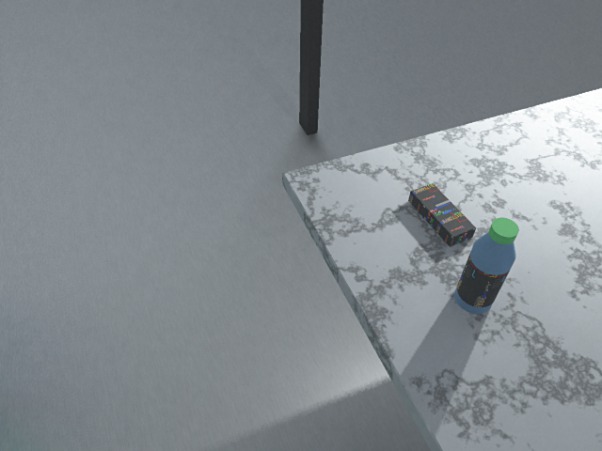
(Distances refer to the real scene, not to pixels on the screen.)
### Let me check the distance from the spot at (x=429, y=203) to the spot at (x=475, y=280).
18 cm

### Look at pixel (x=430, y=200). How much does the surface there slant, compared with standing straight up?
90 deg

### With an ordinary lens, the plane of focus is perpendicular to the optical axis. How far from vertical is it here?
48 deg

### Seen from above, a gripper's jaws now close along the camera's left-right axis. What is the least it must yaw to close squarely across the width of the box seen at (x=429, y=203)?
28 deg

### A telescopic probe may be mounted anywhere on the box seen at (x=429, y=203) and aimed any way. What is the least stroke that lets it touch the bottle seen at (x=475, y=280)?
6 cm

